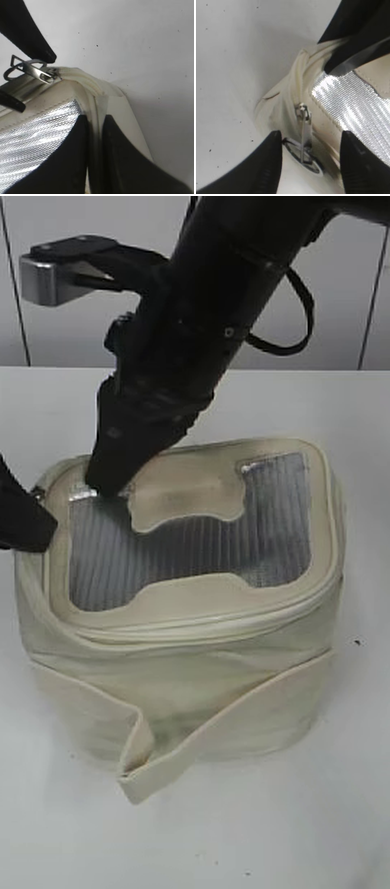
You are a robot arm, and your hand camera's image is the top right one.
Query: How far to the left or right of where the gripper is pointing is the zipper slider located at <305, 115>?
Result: Left by 3 mm.
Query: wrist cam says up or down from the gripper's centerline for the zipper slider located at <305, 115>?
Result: Up.
